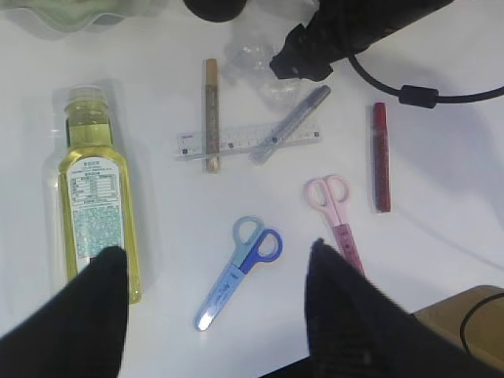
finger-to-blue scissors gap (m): 0.37
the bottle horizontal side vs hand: left
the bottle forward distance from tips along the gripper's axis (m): 0.26
